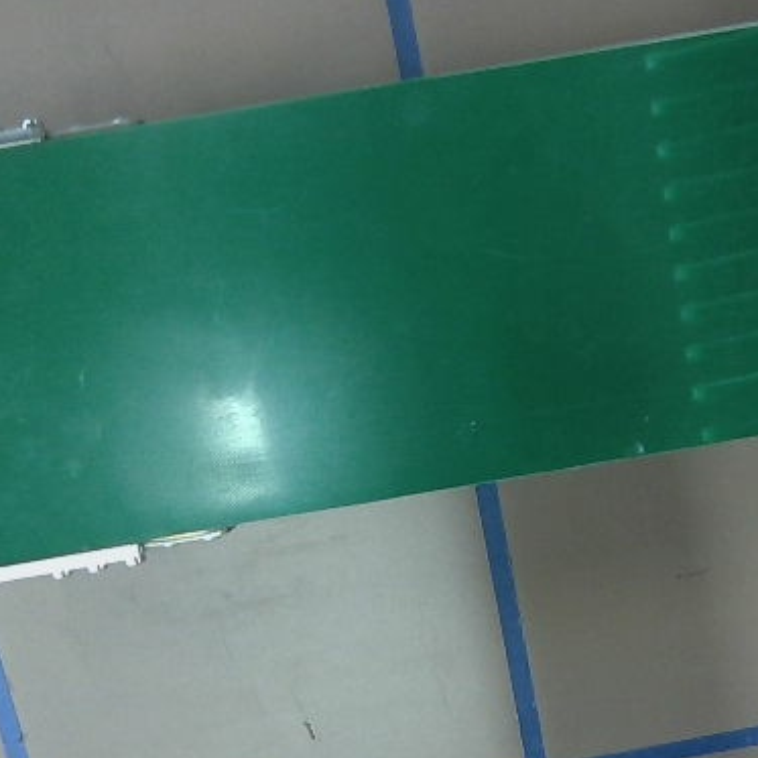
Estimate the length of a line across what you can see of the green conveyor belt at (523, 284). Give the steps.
Physical size ≈ 14.7 cm
Endpoints: (488, 72), (554, 469)
Apparent size = √((554 - 488)² + (469 - 72)²) = 402 px
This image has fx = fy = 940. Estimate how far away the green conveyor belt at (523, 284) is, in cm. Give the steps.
Depth = focal length · physical size / apparent size = 940 · 14.7 / 402 = 34.4 cm
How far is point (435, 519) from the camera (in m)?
0.43
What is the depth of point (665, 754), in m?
0.46
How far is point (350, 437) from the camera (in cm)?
35.4
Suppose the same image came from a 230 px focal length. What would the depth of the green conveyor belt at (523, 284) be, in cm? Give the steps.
Depth = focal length · physical size / apparent size = 230 · 14.7 / 402 = 8.4 cm
